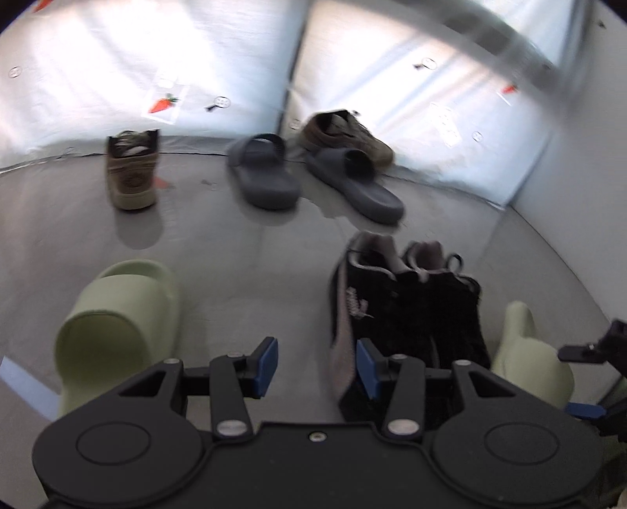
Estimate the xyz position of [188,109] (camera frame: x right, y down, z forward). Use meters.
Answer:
(-0.292, -0.363, 0.533)

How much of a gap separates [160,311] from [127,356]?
0.160ft

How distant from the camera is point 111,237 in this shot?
0.323 meters

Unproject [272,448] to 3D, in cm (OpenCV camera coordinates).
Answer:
(-1.0, 3.8, 5.5)

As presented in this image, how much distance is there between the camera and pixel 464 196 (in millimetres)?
794

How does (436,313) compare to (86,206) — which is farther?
(86,206)

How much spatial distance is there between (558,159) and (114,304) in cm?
114.6

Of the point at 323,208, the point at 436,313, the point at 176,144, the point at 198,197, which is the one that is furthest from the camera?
the point at 176,144

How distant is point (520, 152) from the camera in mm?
731

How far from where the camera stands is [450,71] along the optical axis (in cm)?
55.7

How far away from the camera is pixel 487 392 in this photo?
0.076m

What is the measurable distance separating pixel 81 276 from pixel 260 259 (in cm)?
23.2

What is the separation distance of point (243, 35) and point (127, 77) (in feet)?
0.885

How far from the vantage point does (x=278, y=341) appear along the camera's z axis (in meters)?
0.282

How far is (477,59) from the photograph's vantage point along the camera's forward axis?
528 millimetres

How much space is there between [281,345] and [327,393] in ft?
0.214

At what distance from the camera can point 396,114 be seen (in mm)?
646

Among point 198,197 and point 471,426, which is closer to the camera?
point 471,426

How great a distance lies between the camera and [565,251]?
695 millimetres

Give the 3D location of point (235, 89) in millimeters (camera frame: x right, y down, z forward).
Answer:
(-183, -396, 526)

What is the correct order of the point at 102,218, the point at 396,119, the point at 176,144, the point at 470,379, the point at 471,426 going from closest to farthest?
1. the point at 471,426
2. the point at 470,379
3. the point at 102,218
4. the point at 176,144
5. the point at 396,119

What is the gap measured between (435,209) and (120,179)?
631 mm

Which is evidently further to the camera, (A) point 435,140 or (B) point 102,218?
(A) point 435,140
